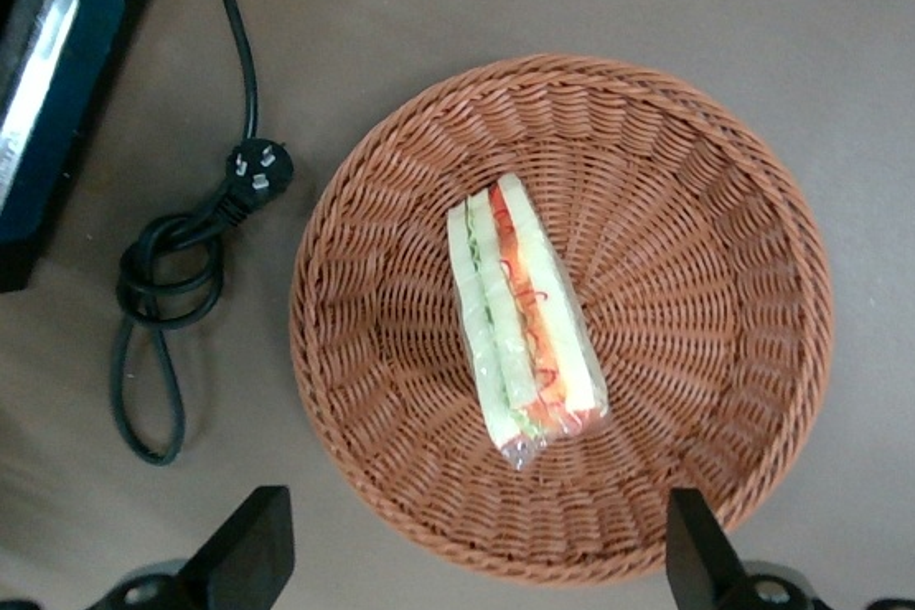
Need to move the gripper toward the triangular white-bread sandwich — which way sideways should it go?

right

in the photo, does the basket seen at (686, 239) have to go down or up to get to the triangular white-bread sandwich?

down

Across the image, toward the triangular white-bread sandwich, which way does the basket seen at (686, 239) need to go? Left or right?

left

